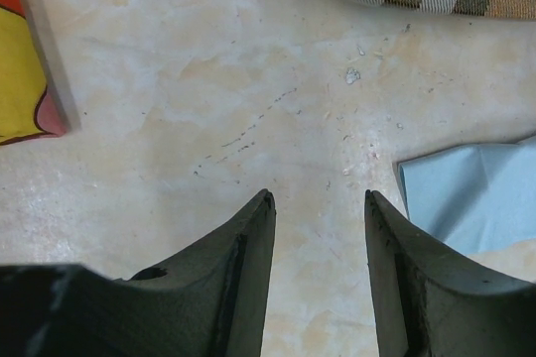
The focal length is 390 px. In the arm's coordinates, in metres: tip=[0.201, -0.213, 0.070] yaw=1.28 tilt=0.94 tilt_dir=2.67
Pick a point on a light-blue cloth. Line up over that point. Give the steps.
Light-blue cloth: pixel (483, 197)
Spot straight below the gripper: (294, 193)
Gap right in the picture ≈ 0.110 m
Gap up in the picture ≈ -0.004 m
Picture right, in the arm's axes = (cos(yaw), sin(yaw)) = (cos(1.28), sin(1.28)) = (0.287, 0.958)
Picture up, in the arm's axes = (-sin(yaw), cos(yaw)) = (-0.958, 0.287)
Move = gap right · picture right + gap up · picture up = 0.110 · (0.287, 0.958) + (-0.004) · (-0.958, 0.287) = (0.035, 0.104) m
New position = tip + move = (0.201, -0.213) + (0.035, 0.104) = (0.236, -0.109) m
Length of the move = √(0.035² + 0.104²) = 0.110 m
Lined up to begin with (within 0.02 m)? 0.110 ≥ 0.02, so no
